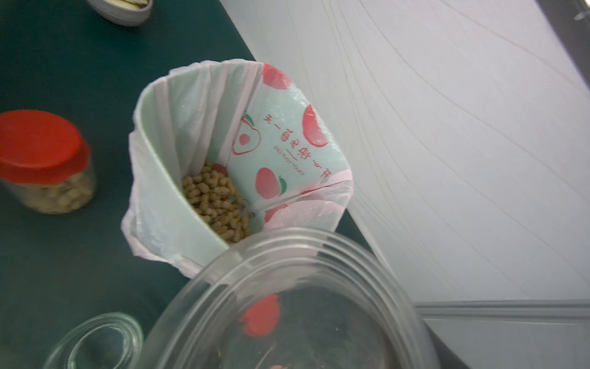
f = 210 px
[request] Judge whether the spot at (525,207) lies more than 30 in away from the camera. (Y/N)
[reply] N
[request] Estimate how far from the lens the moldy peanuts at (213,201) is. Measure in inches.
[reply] Its depth is about 13.6 in.
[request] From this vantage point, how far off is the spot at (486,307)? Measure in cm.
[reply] Roughly 55.8 cm.
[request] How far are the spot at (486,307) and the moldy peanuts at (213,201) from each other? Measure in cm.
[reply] Straight line: 73.8 cm.
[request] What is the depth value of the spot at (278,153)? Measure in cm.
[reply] Its depth is about 34.0 cm.
